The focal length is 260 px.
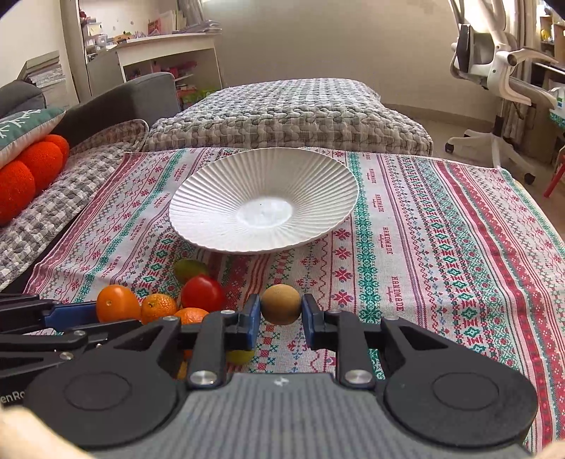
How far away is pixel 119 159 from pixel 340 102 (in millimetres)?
478

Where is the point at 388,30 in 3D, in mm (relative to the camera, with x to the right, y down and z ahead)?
(741, -1432, 1245)

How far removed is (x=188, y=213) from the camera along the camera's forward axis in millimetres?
276

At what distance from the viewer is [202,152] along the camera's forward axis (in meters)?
0.436

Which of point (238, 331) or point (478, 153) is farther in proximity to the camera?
point (478, 153)

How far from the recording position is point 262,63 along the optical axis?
1595mm

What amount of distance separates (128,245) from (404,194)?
36.7cm

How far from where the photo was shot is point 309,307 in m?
0.119

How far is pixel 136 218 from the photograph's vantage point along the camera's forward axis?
33.1 cm

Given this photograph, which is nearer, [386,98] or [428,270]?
[428,270]

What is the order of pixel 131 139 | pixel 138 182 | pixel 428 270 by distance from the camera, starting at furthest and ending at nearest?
pixel 131 139, pixel 138 182, pixel 428 270

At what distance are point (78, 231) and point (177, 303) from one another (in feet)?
0.852

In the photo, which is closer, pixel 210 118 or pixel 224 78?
pixel 210 118

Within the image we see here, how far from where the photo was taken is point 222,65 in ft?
5.359

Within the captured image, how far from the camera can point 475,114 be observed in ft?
4.691

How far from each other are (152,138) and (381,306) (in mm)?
534

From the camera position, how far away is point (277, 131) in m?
0.444

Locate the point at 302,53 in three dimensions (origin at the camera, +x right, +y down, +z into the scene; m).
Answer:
(0.157, -1.306, 1.503)

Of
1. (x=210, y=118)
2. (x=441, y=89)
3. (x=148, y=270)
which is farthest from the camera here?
(x=441, y=89)

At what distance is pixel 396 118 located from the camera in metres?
0.438

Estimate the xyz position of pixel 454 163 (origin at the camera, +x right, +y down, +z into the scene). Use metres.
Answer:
(0.310, -0.136, 0.377)

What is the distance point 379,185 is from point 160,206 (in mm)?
313

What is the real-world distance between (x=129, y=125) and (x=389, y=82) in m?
1.731
